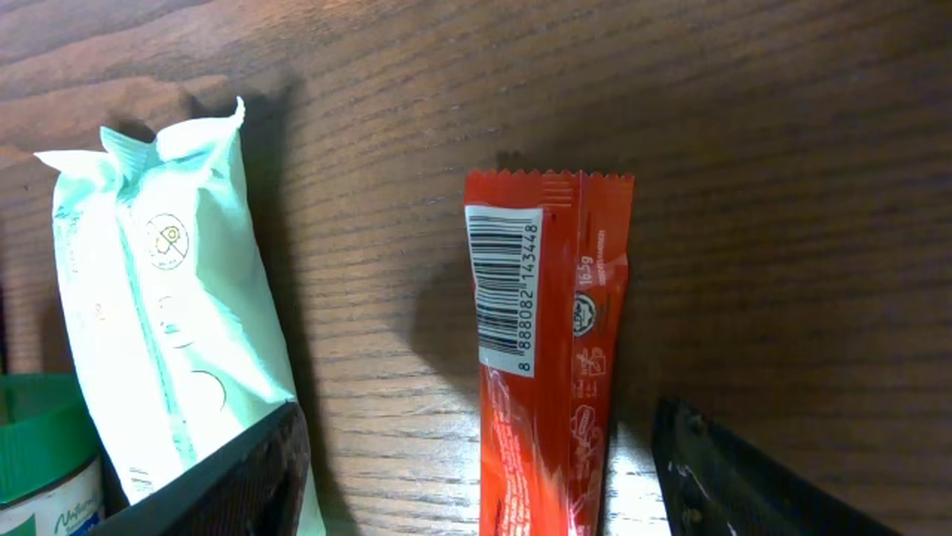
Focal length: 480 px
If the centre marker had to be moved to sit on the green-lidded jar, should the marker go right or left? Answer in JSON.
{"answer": "left"}
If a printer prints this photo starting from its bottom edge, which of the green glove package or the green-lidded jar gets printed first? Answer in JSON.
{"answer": "the green-lidded jar"}
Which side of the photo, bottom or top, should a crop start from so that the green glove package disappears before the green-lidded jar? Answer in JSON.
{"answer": "top"}
